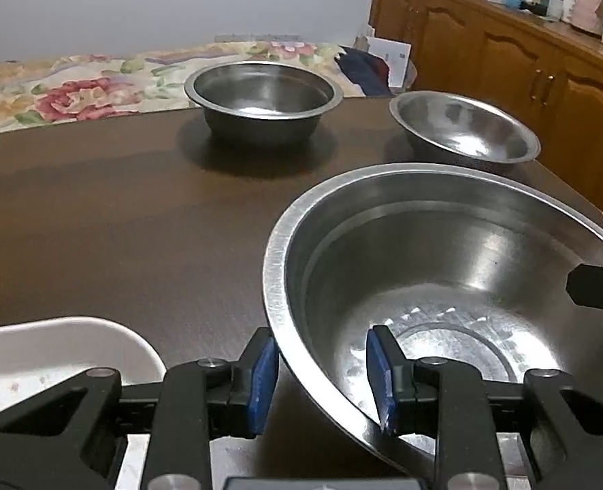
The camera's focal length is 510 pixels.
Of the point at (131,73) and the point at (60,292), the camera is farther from the point at (131,73).
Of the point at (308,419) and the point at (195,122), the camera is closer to the point at (308,419).
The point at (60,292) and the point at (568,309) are 25.0 cm apart.
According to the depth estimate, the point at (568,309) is 20.6 cm from the camera.
